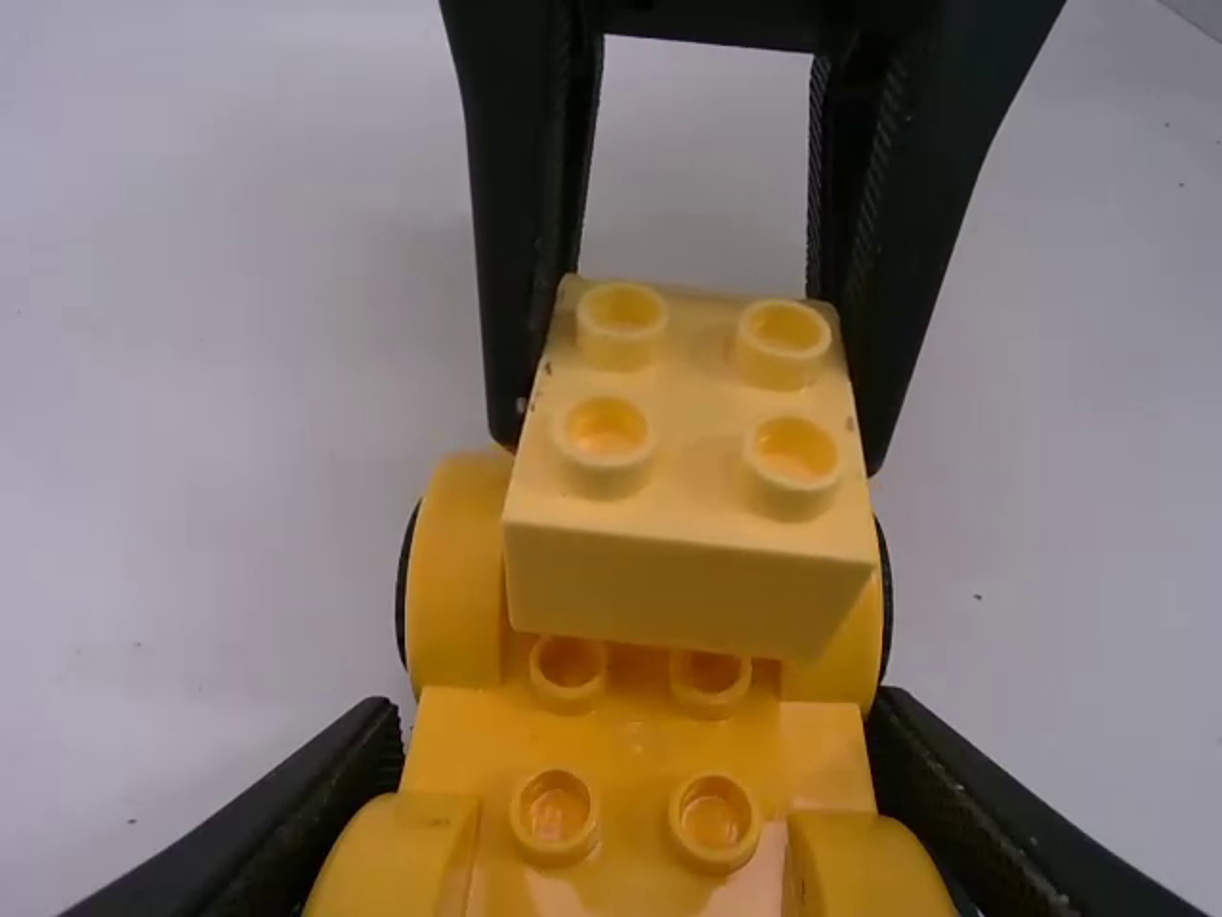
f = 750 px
[request] Numbering the items starting from the image's right edge, which gets number 1, the black wheel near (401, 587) or the yellow block near (690, 501)?
[reply] The yellow block.
[request] From the camera's viewpoint, on which side of the black wheel is the yellow block near (690, 501) not located: left or right?
[reply] Left.
